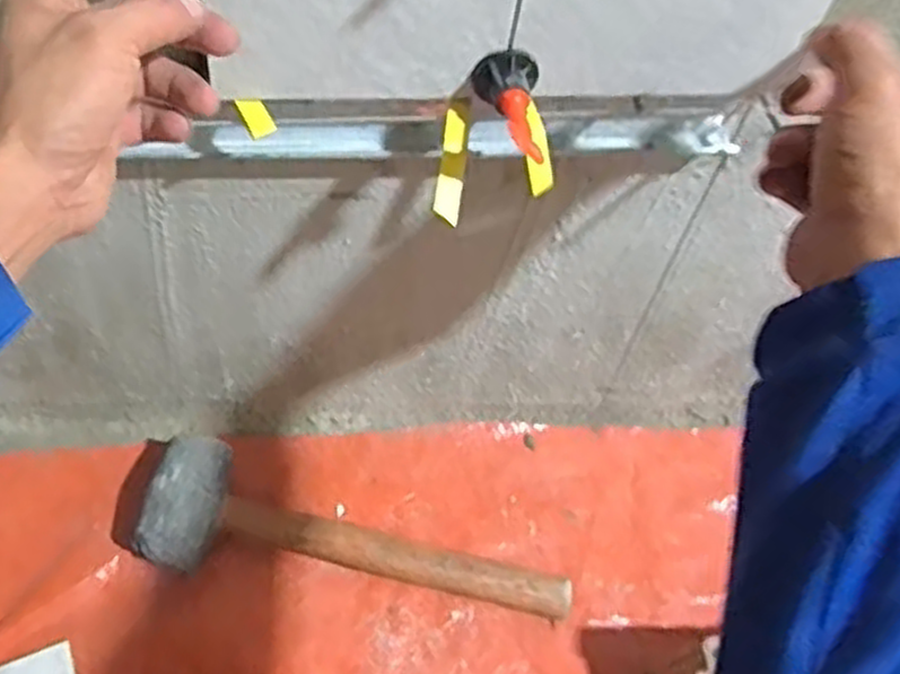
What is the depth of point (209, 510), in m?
0.61
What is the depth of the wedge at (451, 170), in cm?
43.4
